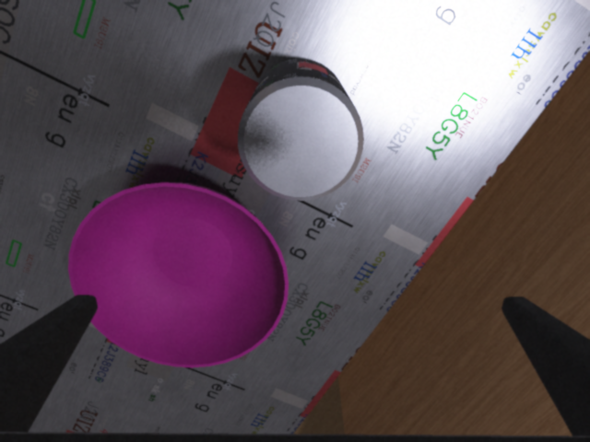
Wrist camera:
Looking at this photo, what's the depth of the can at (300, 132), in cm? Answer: I'd estimate 25.2 centimeters.
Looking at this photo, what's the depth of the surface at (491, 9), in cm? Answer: I'd estimate 32.4 centimeters.
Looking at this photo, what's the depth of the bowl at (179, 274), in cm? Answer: I'd estimate 41.9 centimeters.
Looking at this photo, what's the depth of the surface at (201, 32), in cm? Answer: I'd estimate 33.1 centimeters.
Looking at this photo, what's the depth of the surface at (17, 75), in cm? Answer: I'd estimate 34.5 centimeters.
